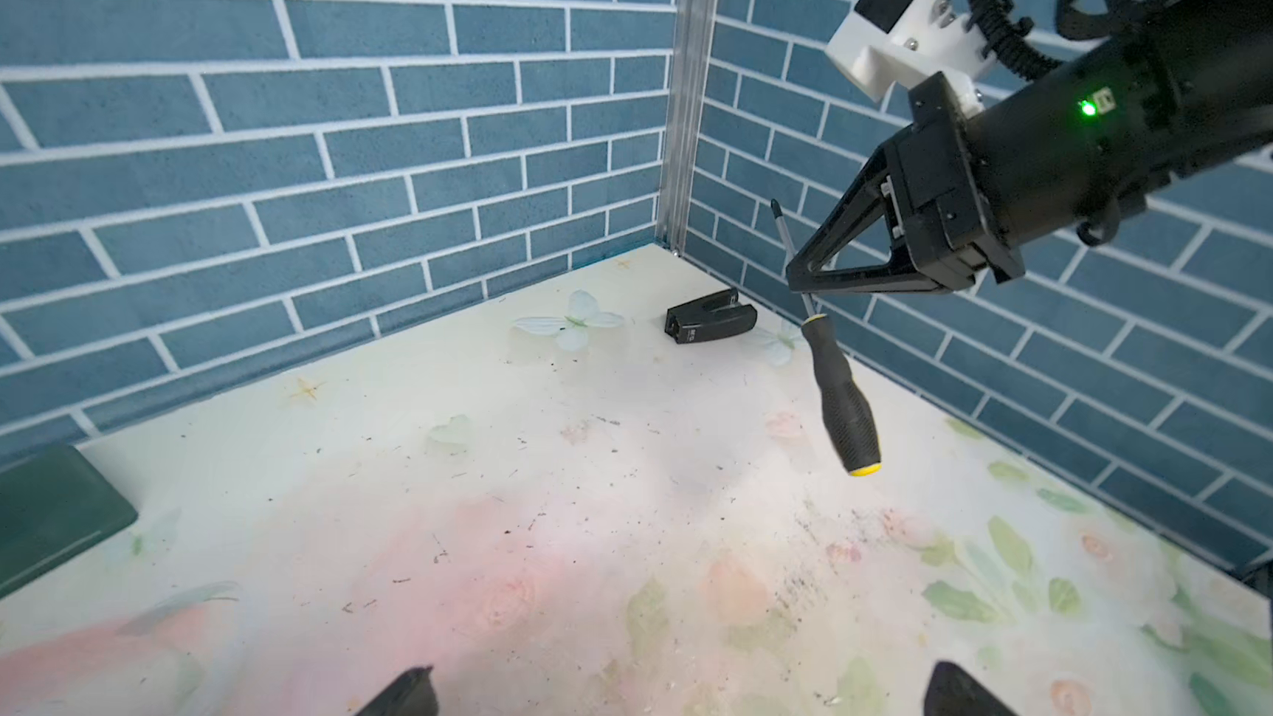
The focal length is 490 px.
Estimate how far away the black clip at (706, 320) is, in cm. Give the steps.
Physical span: about 10.1 cm
Edges: (666, 334), (752, 305)
Apparent span = sqrt((752 - 666)^2 + (334 - 305)^2) = 91 px
Depth = focal length * physical span / apparent span = 490 * 10.1 / 91 = 54.4 cm
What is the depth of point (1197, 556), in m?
0.46
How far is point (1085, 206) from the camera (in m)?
0.19
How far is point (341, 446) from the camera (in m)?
0.38
